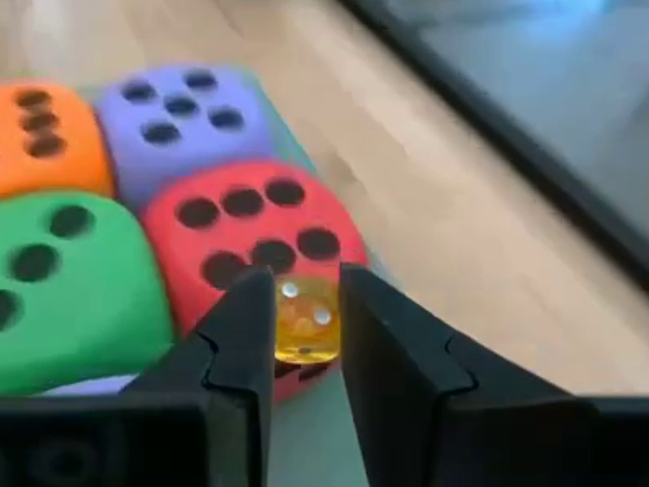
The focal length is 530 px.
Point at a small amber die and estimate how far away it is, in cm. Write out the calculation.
Pixel: (308, 317)
Edges: (307, 278), (307, 365)
Apparent span = 365 - 278 = 87 px
True span ≈ 1.6 cm
Depth = focal length × true span / apparent span = 530 × 1.6 / 87 = 9.7 cm
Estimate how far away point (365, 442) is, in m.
0.09
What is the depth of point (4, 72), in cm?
39.1
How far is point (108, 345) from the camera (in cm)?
16.0
